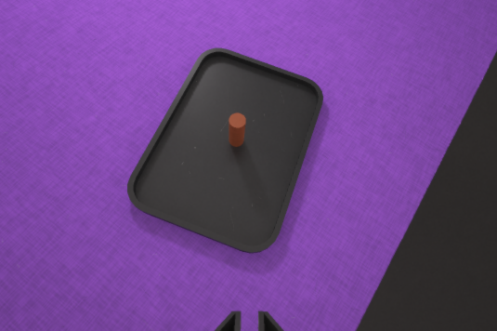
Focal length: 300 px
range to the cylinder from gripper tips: 10.5 inches
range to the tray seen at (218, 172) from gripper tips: 11.2 inches
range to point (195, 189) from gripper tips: 10.9 inches
